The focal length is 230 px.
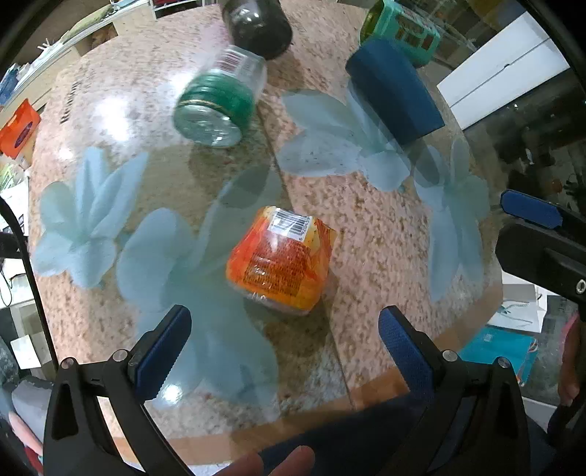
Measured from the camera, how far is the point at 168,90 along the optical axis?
18.0 centimetres

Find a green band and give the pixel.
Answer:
(220, 104)

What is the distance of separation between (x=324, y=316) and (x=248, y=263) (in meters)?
0.101

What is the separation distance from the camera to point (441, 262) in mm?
222

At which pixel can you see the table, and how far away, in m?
[385, 234], 0.209 m

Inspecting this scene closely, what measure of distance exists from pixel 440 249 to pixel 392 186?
9.7 centimetres

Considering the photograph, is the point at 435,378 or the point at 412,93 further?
the point at 412,93

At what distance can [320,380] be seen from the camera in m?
0.187

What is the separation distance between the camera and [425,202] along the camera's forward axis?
0.223 m

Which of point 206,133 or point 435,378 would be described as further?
point 206,133

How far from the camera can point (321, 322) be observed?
191 millimetres

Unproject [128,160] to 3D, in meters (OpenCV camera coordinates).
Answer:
(-0.157, -0.081, 0.169)

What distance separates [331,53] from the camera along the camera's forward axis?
0.725ft

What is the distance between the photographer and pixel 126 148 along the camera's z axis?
169 millimetres

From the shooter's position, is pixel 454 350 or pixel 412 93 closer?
pixel 412 93

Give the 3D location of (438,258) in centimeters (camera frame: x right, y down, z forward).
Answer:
(17.7, 1.8, 22.1)

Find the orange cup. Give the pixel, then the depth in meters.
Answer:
(280, 269), 0.123 meters

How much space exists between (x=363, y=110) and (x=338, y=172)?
95 mm

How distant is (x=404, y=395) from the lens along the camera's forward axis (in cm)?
19.8

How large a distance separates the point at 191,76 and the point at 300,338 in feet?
0.983
